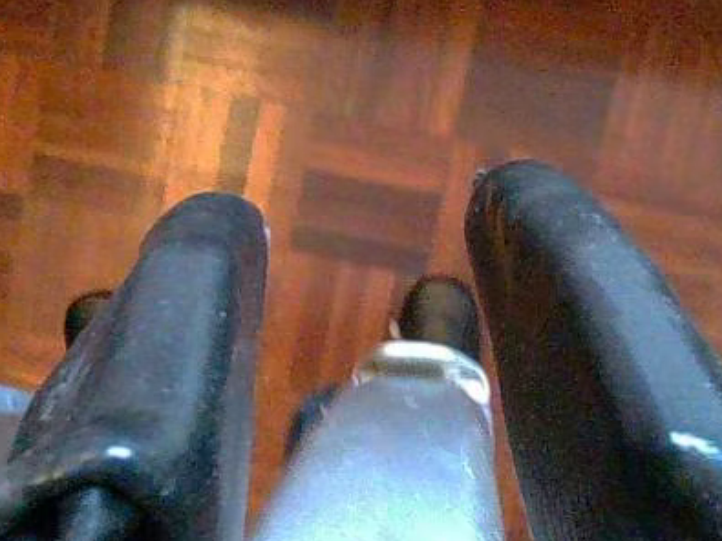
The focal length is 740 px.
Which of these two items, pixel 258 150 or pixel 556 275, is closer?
pixel 556 275

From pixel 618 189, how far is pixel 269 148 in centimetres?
32.0

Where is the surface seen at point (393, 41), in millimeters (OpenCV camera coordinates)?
(28, -206, 665)

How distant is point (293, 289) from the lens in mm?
684

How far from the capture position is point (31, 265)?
705 millimetres

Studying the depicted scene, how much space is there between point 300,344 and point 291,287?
5.4 cm

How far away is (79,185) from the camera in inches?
27.38

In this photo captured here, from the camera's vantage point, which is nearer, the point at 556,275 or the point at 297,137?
the point at 556,275

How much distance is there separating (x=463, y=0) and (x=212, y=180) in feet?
0.916

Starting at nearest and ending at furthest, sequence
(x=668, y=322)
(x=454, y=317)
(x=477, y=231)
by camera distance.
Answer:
1. (x=668, y=322)
2. (x=477, y=231)
3. (x=454, y=317)

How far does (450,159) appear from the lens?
0.669 meters

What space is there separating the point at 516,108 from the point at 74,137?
41.4 cm

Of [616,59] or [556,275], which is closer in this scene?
[556,275]

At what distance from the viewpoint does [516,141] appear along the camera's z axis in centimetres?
66.5

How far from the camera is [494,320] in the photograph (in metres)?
0.087

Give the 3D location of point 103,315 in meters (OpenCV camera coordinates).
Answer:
(-0.024, 0.004, 0.066)

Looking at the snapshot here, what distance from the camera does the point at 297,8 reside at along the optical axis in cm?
66.7

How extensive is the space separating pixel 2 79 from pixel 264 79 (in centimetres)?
25.4

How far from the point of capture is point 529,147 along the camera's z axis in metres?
0.664

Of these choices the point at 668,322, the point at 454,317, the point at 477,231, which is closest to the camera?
the point at 668,322

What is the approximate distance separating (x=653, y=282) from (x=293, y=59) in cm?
64.1

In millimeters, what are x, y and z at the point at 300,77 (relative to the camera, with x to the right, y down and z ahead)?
(-57, -176, 672)

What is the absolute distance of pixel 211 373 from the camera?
0.200ft
